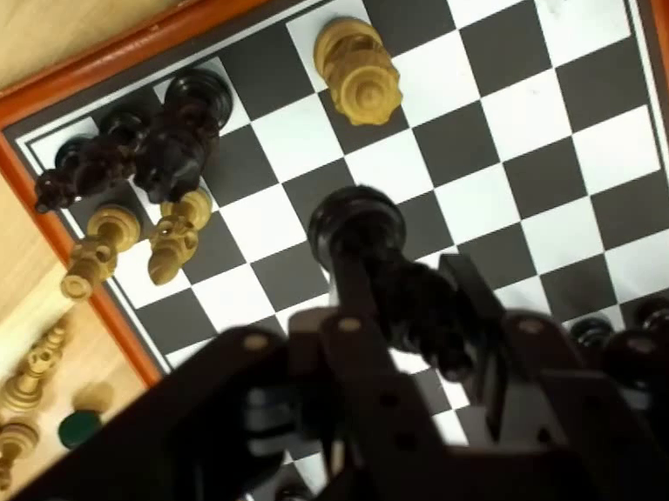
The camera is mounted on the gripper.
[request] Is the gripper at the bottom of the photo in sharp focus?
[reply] No, the gripper looks dark and blurry.
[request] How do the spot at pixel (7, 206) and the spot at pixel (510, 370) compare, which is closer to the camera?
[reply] The spot at pixel (510, 370) is nearer.
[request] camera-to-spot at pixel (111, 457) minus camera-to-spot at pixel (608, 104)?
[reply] Roughly -263 mm.
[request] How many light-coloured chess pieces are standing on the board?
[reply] Three.
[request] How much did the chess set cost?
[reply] Can't tell from the photo.
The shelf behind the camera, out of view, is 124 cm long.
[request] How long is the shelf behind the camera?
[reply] 124 cm.
